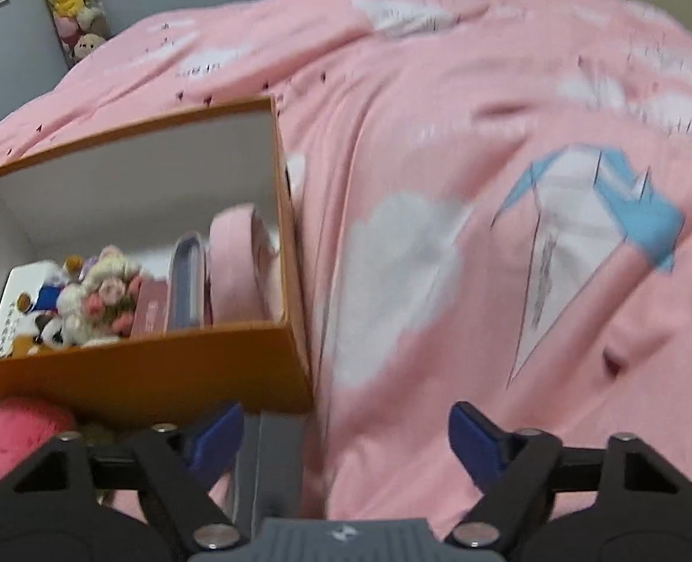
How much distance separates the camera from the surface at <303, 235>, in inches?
It's roughly 14.4 in from the lens.
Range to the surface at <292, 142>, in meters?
The depth is 0.462 m.
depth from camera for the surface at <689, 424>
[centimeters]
Looks like 11.8 cm.
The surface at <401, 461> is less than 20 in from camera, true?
yes
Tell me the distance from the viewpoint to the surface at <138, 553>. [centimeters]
The depth is 4.6 cm.
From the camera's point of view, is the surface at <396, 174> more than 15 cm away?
yes
